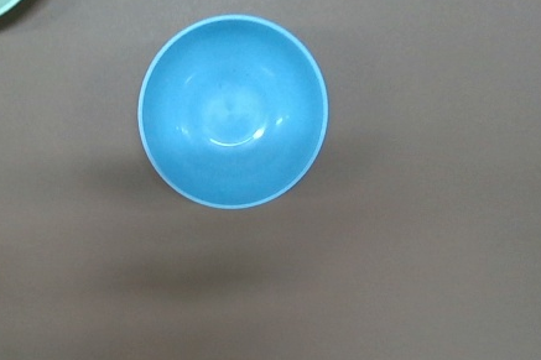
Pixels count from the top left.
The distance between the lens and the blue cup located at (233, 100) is 0.373 metres.
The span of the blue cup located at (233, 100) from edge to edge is 0.134 metres.
